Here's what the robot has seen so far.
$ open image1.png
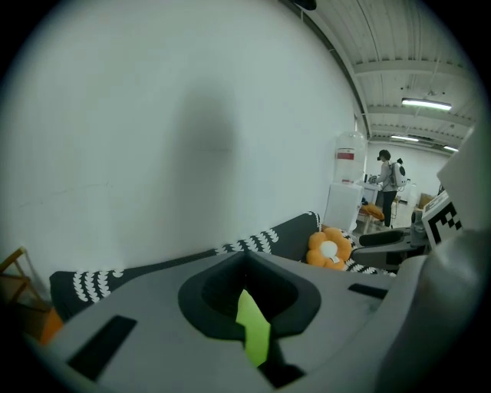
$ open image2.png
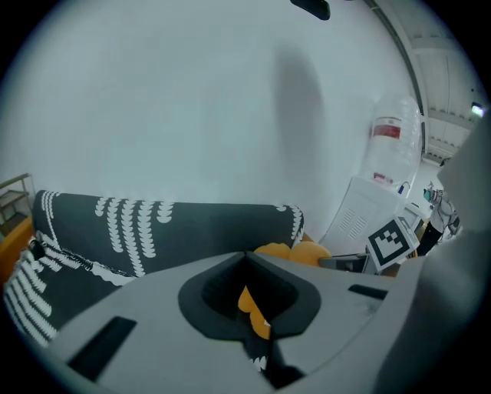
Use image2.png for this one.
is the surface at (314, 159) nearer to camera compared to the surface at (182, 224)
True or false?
false
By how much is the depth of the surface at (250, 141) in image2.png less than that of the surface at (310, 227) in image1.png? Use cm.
38.7
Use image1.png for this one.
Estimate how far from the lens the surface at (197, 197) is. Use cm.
36.6
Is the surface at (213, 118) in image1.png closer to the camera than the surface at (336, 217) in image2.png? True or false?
true
